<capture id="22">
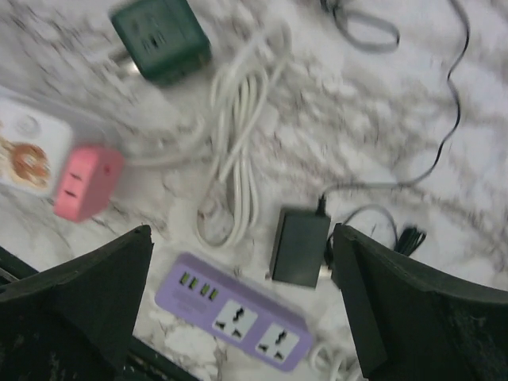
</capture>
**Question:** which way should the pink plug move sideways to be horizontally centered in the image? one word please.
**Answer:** right

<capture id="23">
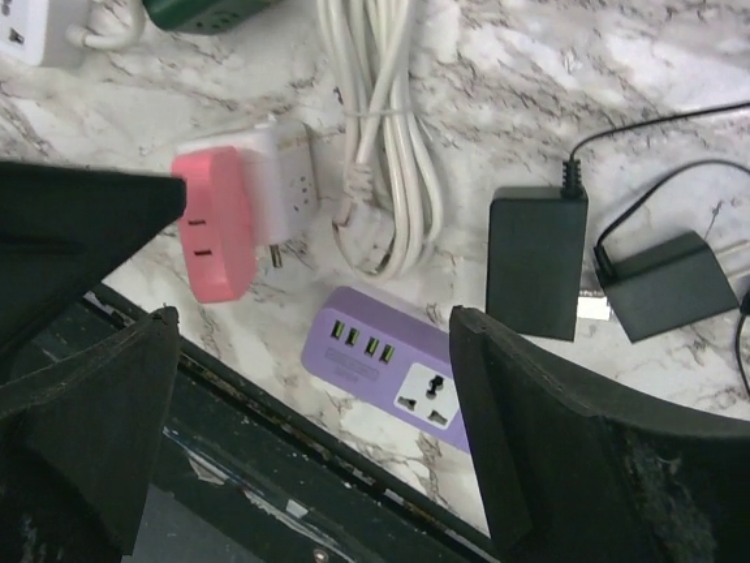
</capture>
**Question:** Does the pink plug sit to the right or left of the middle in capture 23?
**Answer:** left

